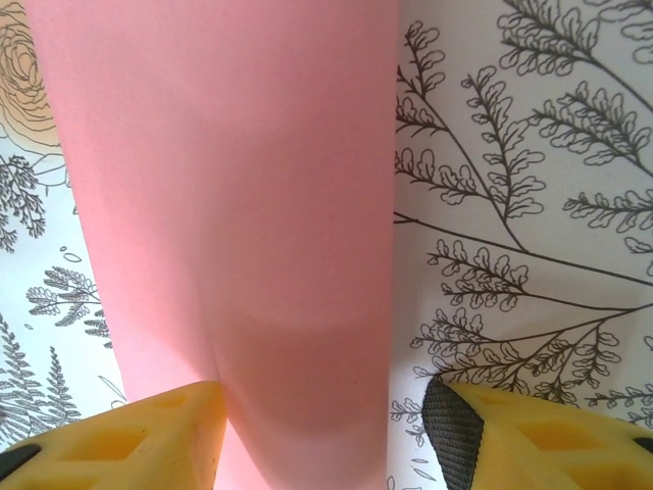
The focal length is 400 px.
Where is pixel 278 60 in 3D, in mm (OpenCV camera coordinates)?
(-9, -32, 69)

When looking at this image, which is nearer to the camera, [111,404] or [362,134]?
[362,134]

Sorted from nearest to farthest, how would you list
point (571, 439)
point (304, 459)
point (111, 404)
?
point (571, 439) < point (304, 459) < point (111, 404)

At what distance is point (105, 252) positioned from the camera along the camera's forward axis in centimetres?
10.2

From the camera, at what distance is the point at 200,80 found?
0.245 ft

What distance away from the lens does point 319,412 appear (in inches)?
3.68

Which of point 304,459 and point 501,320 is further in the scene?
point 304,459

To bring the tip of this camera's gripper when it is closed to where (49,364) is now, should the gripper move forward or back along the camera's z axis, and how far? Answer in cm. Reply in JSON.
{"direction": "forward", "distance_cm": 4.1}

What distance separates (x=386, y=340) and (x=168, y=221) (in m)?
0.055

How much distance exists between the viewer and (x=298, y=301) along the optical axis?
0.084 metres

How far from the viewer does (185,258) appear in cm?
9.1

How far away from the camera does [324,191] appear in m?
0.076

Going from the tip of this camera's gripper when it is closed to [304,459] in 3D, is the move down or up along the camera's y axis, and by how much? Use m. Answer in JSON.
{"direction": "down", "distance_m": 0.018}

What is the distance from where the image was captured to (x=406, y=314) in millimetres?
85

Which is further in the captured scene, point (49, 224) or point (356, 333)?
point (49, 224)

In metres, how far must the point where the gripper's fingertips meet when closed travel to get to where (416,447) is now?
0.025

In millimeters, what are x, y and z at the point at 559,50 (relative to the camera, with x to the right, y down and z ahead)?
(36, -30, 61)

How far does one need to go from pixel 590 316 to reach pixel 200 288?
0.265 feet

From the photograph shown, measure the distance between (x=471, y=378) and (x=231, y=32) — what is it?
8.4cm

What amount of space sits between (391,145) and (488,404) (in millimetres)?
52

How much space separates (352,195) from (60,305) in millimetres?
101

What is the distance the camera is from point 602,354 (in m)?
0.075

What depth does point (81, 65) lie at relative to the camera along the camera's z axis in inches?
3.30

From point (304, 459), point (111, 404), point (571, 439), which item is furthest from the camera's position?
point (111, 404)

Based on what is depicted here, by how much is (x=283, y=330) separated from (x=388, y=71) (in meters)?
0.056

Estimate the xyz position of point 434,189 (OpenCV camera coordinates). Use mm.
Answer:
(19, -10, 74)

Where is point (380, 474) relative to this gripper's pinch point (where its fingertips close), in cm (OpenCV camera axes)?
(1.2, 2.4, 1.0)
